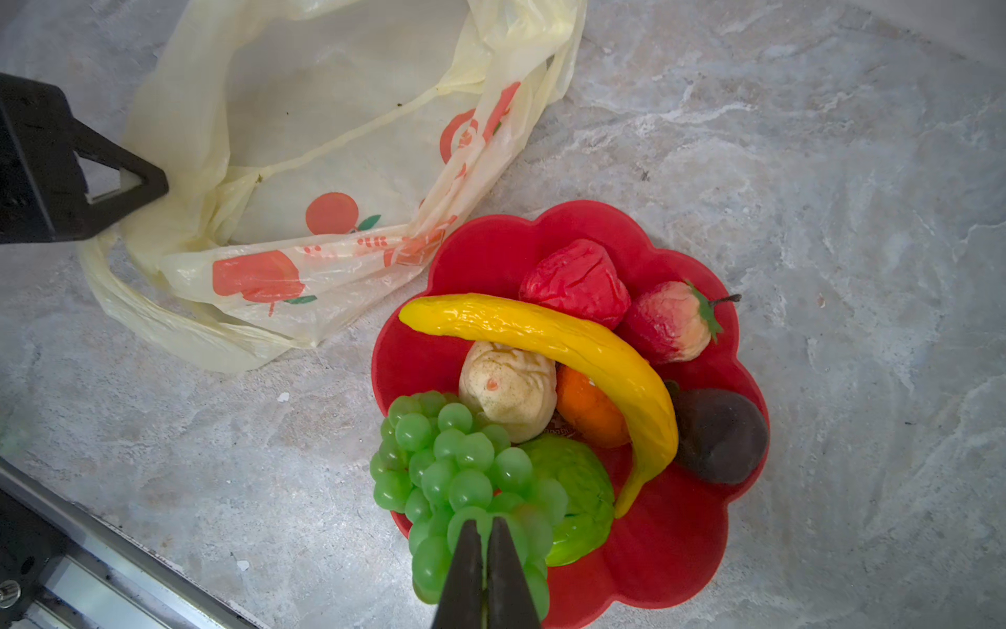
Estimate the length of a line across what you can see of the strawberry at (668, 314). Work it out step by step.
True size ≈ 5.5 cm
Edge pixels: (638, 297), (714, 339)
Size in pixels = √((714 - 638)² + (339 - 297)²) = 87 px
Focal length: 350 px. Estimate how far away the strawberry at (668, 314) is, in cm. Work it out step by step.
Distance = focal length · true size / size in pixels = 350 · 5.5 / 87 = 22.1 cm
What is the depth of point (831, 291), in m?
0.30
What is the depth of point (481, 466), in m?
0.15
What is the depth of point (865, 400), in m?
0.28
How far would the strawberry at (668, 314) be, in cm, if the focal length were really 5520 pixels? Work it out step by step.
Distance = focal length · true size / size in pixels = 5520 · 5.5 / 87 = 349.0 cm
